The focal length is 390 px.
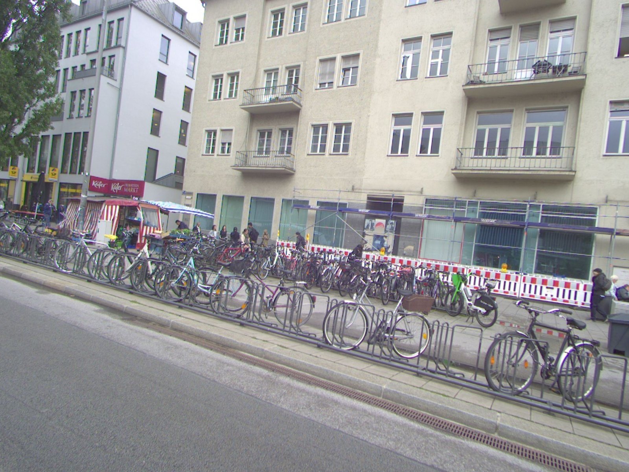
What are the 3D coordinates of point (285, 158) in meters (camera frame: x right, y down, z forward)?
(-1.76, -4.51, 23.62)

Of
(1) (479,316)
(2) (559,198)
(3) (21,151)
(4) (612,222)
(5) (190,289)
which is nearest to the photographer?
(5) (190,289)

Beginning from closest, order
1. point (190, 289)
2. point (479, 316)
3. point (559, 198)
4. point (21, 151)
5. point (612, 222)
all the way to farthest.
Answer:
point (190, 289) → point (479, 316) → point (612, 222) → point (559, 198) → point (21, 151)

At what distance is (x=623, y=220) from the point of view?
51.1 feet

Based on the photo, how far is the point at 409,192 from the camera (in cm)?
2038

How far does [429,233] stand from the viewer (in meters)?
20.4

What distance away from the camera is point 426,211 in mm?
19922

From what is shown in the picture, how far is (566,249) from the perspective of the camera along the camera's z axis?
16.3 meters

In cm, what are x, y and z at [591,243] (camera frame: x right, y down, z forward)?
(1151, 28, 1589)

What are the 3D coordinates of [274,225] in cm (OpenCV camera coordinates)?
(-251, -64, 2482)

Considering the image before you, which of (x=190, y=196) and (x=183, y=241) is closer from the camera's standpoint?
(x=183, y=241)

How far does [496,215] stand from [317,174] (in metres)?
10.3

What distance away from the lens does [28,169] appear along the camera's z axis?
39.4m

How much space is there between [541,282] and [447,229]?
5295mm

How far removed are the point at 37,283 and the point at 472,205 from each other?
1722cm

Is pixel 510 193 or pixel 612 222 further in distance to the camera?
pixel 510 193

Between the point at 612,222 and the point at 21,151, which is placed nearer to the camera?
the point at 612,222

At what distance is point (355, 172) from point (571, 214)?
10.7 m

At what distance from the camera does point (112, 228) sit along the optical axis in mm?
17263

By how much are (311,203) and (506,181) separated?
35.1 feet

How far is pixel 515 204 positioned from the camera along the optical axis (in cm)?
1762

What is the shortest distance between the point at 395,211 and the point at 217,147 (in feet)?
44.6

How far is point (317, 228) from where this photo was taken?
23493mm
